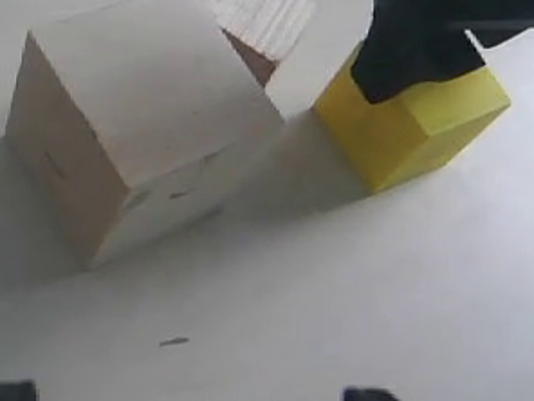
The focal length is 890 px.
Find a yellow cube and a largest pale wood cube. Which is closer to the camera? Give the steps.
Yellow cube: pixel (399, 138), depth: about 43.2 cm
Largest pale wood cube: pixel (139, 118), depth: about 34.6 cm
Comparison: 34.6 < 43.2
Answer: largest pale wood cube
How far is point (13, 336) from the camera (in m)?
0.372
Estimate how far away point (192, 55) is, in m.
0.369
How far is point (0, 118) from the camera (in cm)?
42.0
